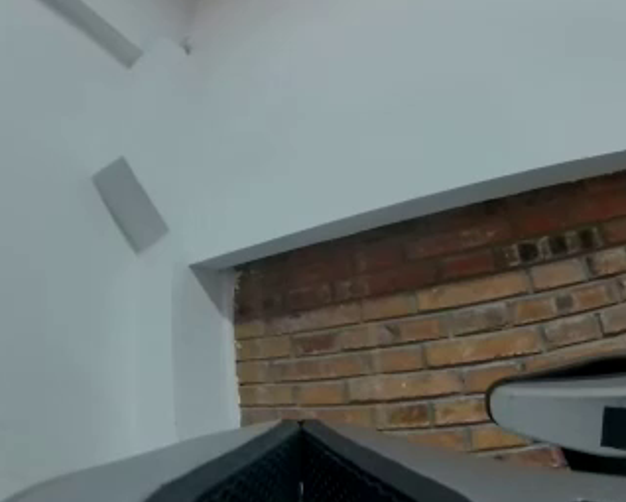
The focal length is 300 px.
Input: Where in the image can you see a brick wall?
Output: (455, 315)
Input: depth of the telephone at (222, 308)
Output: Not in frame.
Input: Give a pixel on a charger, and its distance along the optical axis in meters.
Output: Charger not found.
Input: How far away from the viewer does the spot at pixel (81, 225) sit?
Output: About 0.596 meters.
